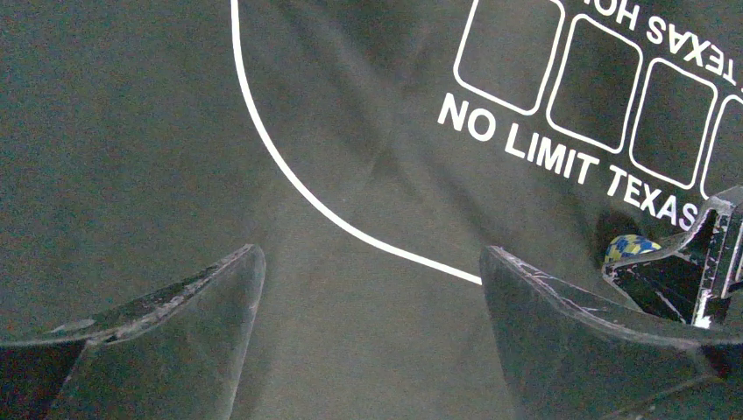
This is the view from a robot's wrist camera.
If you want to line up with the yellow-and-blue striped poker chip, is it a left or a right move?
Right, that's it.

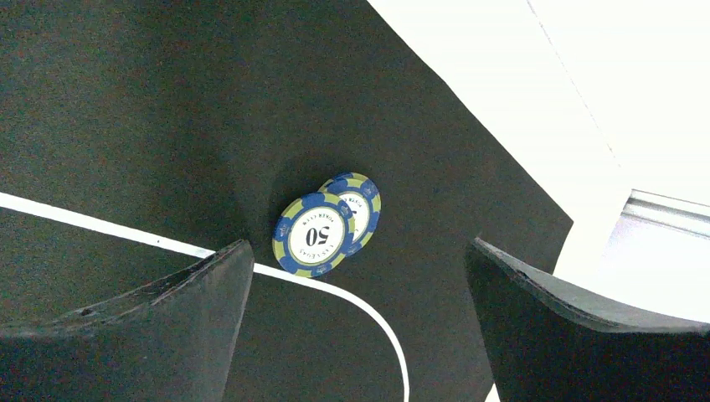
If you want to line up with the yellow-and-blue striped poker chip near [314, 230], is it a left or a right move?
Left, that's it.

